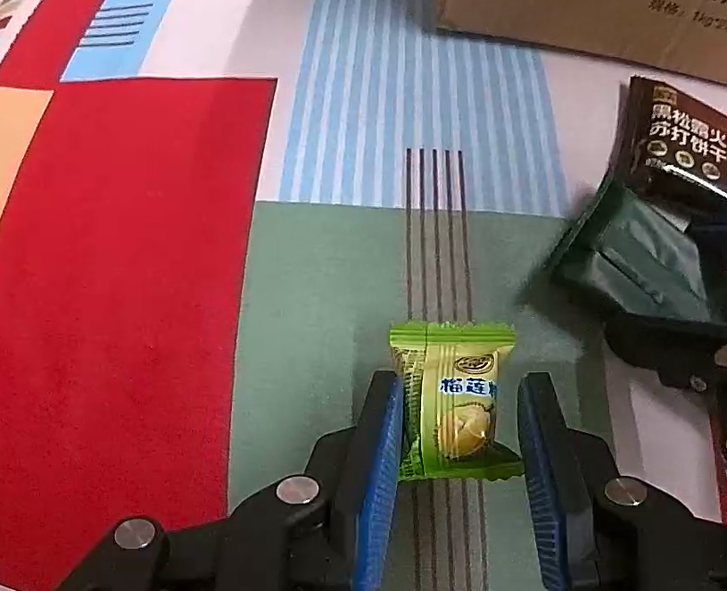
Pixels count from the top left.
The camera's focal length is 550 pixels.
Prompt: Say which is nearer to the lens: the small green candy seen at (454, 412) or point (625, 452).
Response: The small green candy seen at (454, 412)

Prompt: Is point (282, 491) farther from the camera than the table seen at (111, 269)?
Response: No

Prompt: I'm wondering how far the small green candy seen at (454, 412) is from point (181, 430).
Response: 7.9 cm

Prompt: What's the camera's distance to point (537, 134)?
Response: 19.0 cm

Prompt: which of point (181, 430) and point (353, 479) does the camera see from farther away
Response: Point (181, 430)

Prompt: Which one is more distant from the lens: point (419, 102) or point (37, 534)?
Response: Point (419, 102)

